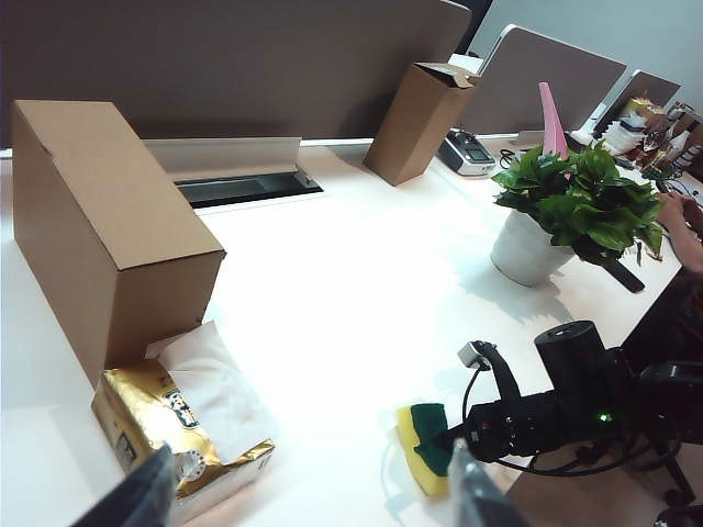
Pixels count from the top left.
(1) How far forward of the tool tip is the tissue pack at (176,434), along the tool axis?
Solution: About 22.6 centimetres
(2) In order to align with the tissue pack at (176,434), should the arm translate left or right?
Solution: Left
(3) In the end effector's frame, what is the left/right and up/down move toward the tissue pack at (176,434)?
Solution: Left by 14.4 centimetres, then down by 24.1 centimetres
